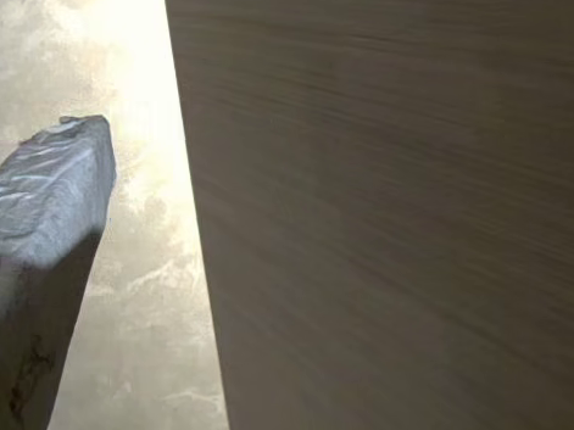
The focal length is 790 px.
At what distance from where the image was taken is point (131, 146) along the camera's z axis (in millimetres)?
504

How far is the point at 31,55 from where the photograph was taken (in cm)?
46.1

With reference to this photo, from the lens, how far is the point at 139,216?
0.516 meters

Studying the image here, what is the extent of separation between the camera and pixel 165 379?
1.815 ft

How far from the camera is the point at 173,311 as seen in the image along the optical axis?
543mm

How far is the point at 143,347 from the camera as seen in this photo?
539mm
